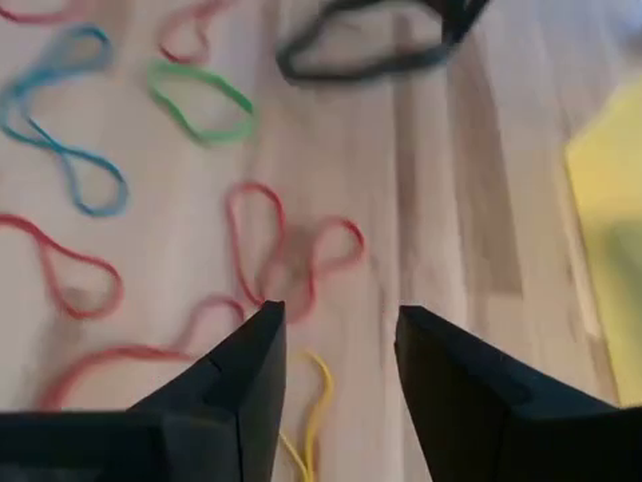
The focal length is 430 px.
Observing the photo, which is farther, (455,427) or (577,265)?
(577,265)

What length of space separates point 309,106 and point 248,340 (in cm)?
23.1

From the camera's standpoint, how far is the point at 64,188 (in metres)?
0.218

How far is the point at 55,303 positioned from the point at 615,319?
0.336 m

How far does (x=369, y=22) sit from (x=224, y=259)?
225 millimetres

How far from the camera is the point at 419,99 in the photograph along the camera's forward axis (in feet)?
1.043

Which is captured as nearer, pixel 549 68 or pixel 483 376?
pixel 483 376

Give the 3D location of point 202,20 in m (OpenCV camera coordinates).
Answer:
(-0.080, -0.148, 0.287)

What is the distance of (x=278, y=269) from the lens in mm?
236

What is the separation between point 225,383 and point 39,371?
0.166 meters

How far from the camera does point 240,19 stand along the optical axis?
29.7cm

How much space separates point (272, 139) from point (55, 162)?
4.74 inches

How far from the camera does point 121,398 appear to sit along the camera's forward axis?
0.624ft

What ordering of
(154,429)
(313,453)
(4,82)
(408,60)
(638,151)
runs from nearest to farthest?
(154,429) < (313,453) < (4,82) < (638,151) < (408,60)

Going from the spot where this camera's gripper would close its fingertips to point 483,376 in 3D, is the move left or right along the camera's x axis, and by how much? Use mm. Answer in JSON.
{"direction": "right", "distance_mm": 18}

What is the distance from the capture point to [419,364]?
8.8 cm

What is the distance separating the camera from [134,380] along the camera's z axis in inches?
7.66

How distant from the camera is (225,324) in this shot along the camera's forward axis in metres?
0.216

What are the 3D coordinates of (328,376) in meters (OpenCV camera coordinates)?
(0.004, 0.069, 0.221)

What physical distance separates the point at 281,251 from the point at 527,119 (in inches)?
9.20

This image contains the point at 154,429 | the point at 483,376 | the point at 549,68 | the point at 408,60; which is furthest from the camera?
the point at 549,68

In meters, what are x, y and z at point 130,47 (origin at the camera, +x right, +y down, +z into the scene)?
(-0.118, -0.119, 0.263)

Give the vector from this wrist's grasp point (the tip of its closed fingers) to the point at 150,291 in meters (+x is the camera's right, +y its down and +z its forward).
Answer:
(-0.092, 0.006, 0.103)

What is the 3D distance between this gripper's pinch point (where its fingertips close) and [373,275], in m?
0.145

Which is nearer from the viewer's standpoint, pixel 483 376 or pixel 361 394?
pixel 483 376

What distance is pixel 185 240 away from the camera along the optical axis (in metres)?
0.227

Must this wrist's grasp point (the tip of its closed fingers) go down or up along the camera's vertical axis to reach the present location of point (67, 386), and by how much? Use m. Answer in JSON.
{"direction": "down", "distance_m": 0.045}
